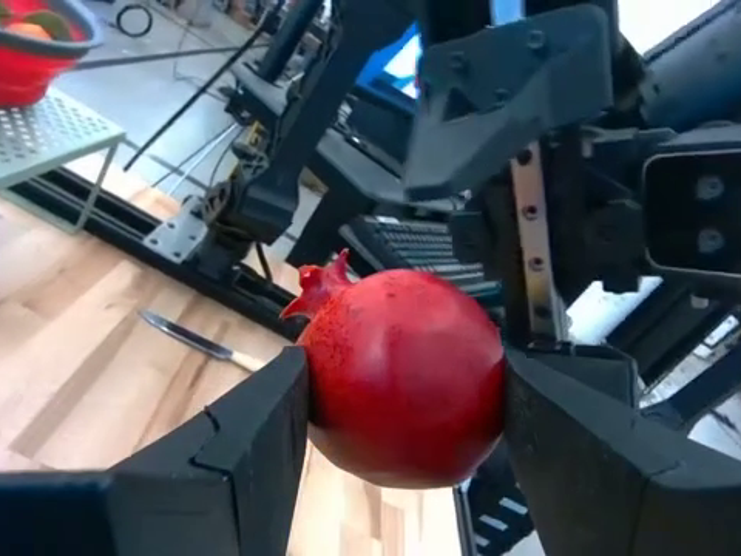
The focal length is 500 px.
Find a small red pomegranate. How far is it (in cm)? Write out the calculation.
Pixel: (400, 340)
Endpoints: (393, 271), (393, 487)
Apparent size = 487 - 271 = 216 px
Real size ≈ 4.4 cm
Depth = focal length * real size / apparent size = 500 * 4.4 / 216 = 10.2 cm
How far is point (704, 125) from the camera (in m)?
0.206
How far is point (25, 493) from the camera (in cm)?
3.5
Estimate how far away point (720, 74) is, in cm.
20.1
